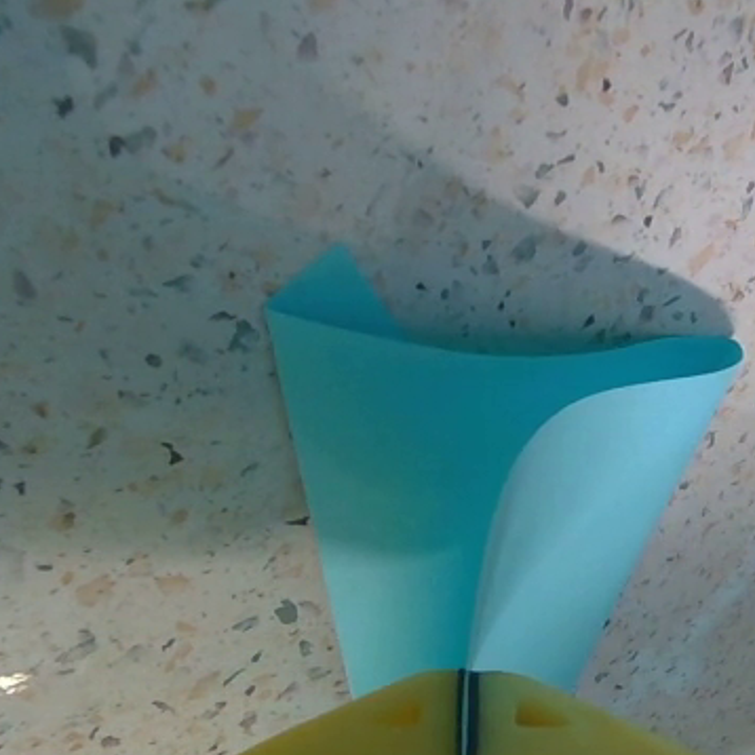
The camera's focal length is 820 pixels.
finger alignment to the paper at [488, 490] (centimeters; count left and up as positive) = -0.3, 0.9
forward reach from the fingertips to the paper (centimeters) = 3.4
